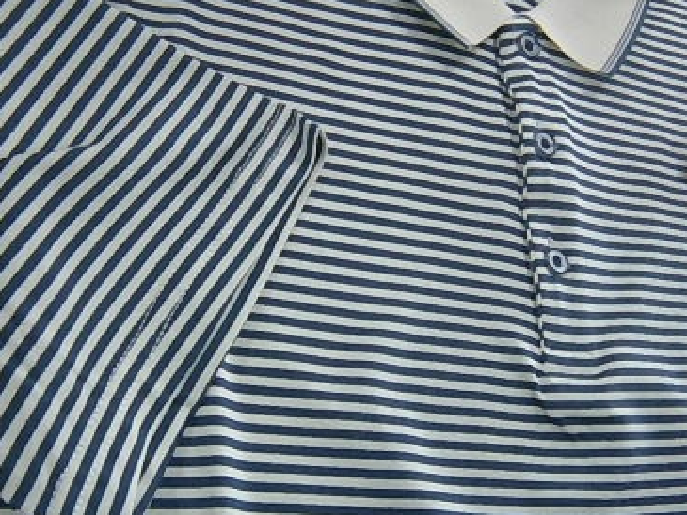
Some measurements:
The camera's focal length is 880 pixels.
Is the surface at <644, 365> more distant from the camera than 800 millimetres?
Nope.
From the viewpoint of this shot, is the surface at <441, 59> under 200 millimetres away?
Nope.
Is the surface at <168, 2> out past 590 millimetres from the camera?
Nope.
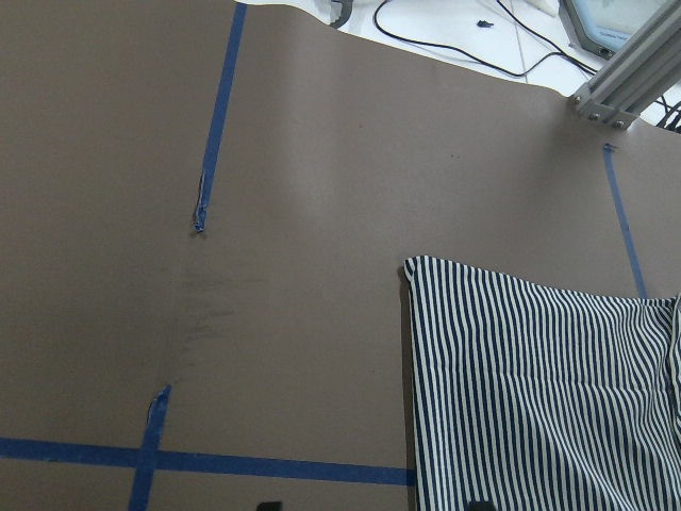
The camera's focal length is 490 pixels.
Is the surface at <577, 376> more distant from the camera than 500 millimetres?
Nope.
From the viewpoint of this shot, is the surface at <524, 203> under 740 millimetres away?
Yep.
Is the surface at <253, 234> out past 700 millimetres from the camera?
Nope.
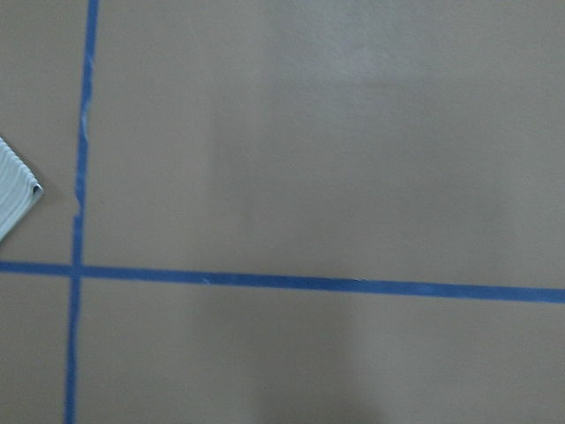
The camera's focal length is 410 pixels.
Is the surface at <136, 233> more distant from the camera than 170 millimetres?
Yep.
From the viewpoint of this shot, is the surface at <213, 393> under 200 millimetres away?
Nope.
Is the surface at <104, 327> out past 140 millimetres from the camera?
Yep.
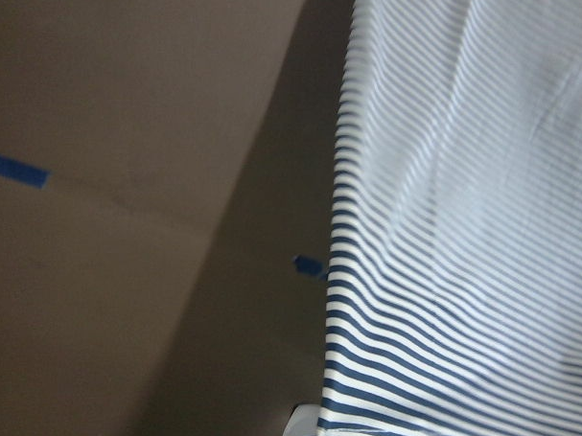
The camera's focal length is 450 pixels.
Is the surface at <10, 243> more distant from the camera than 100 millimetres?
Yep.
From the viewpoint of this shot, is the surface at <532, 174> under 800 millimetres away?
Yep.
Is the surface at <123, 149> out past 400 millimetres from the camera?
Nope.
